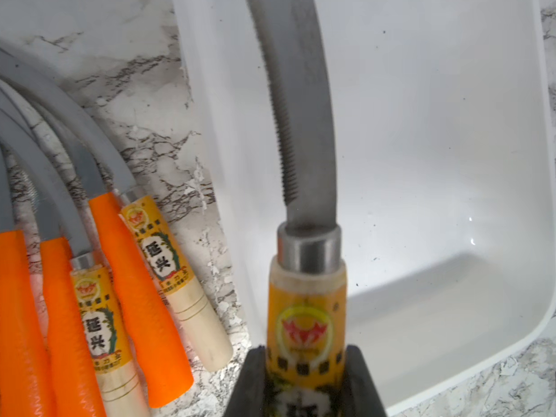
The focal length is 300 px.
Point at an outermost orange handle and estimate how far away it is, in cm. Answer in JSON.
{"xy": [160, 354], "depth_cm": 21.2}
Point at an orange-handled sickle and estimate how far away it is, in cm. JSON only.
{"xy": [29, 413], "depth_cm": 19.4}
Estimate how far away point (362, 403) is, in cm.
6.2
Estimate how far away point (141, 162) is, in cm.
21.8
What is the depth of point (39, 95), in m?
0.19
